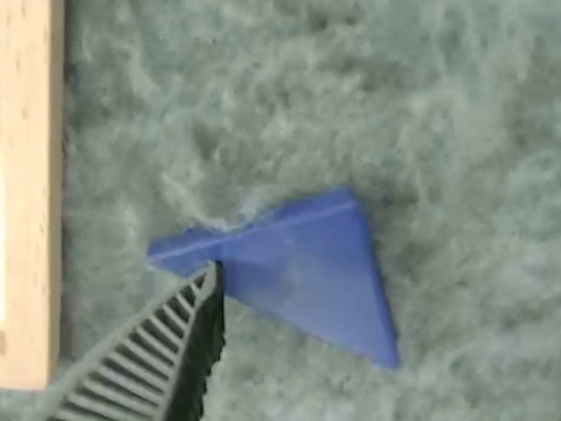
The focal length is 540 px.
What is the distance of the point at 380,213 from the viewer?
0.119 metres

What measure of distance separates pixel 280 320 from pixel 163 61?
0.062 meters

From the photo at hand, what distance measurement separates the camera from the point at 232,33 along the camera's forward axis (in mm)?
103

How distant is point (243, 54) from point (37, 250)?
0.056 m

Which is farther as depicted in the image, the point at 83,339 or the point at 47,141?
the point at 83,339

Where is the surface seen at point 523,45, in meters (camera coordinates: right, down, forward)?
(0.048, -0.033, 0.109)

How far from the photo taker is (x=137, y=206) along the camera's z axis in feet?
0.370

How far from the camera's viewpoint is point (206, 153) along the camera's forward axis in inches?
4.34

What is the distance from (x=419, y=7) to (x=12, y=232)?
0.090 meters

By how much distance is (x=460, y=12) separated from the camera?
0.348 feet

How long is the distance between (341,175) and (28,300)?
0.070m

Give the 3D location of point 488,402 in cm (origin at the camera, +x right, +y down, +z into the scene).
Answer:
(5.3, 4.9, 14.0)

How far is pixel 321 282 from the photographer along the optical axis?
11.8 cm

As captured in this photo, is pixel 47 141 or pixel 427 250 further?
pixel 427 250

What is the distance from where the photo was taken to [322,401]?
13.5 cm

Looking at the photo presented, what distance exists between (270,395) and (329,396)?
15 mm

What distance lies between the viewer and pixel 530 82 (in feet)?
0.368

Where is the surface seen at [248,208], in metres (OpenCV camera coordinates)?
(-0.007, 0.000, 0.115)

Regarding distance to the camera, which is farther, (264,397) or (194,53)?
(264,397)

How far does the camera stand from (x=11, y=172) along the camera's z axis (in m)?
0.102

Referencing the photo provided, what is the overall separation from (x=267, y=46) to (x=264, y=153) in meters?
0.021
